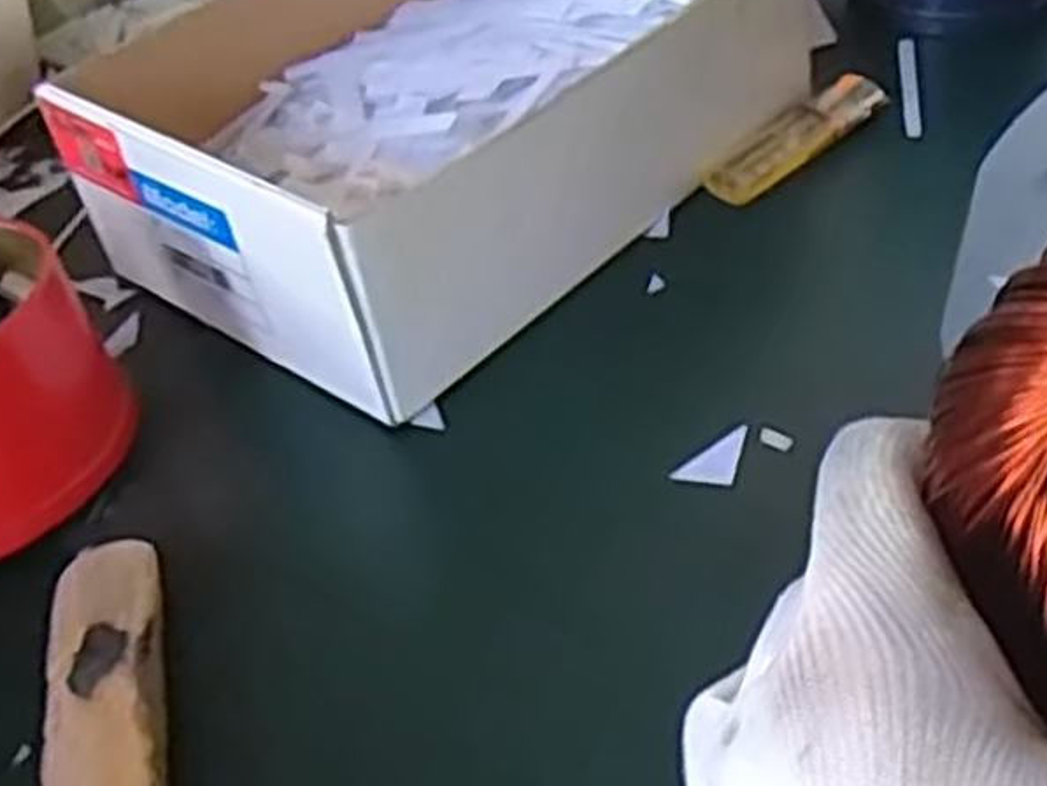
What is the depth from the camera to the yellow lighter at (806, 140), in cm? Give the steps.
Edges: (714, 196), (873, 81)
Actual size across the line of sight ≈ 7.6 cm
Size in the image = √((873 - 714)² + (196 - 81)²) = 196 px
Focal length ≈ 1280 px
Distance from the camera = focal length × actual size / size in the image = 1280 × 7.6 / 196 = 49.6 cm
